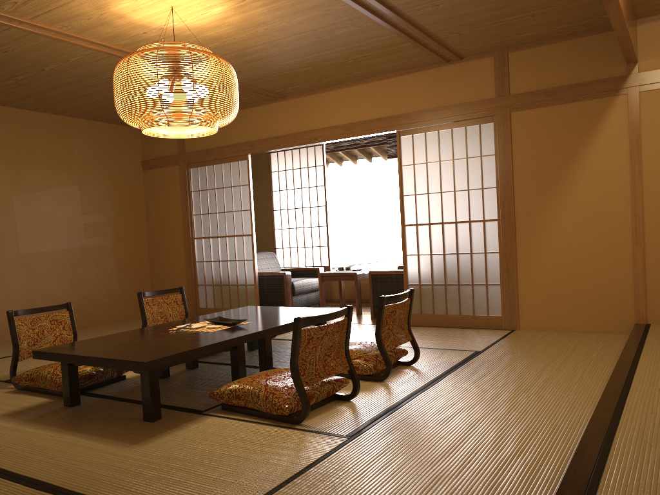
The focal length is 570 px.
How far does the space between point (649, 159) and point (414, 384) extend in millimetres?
2725

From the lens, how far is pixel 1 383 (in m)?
4.16

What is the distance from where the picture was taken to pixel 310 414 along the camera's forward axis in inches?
119

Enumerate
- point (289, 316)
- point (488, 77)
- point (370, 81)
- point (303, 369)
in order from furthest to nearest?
point (370, 81)
point (488, 77)
point (289, 316)
point (303, 369)

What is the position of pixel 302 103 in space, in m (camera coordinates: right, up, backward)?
(-0.30, 1.69, -6.20)

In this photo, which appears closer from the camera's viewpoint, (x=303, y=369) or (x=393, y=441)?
(x=393, y=441)

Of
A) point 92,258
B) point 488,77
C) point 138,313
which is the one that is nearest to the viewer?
point 488,77

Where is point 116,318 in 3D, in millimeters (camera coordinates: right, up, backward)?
(-2688, -744, -7189)

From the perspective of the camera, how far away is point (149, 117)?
3521 mm

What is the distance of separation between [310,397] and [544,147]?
10.5 feet

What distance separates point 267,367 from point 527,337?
227 centimetres

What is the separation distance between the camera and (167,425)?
2.98 metres

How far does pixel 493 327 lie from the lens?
17.3 ft

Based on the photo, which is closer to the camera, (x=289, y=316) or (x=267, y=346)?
(x=267, y=346)

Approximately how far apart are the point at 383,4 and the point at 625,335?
10.5 feet

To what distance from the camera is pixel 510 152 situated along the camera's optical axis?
16.6 feet

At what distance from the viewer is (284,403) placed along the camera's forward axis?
290cm

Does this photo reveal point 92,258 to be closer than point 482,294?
Yes

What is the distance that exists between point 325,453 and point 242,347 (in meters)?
1.34

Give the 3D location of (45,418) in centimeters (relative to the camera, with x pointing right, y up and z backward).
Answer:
(-160, -90, -322)

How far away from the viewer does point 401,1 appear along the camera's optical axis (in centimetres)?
388

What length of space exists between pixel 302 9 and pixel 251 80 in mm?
1783

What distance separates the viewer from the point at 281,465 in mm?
2379
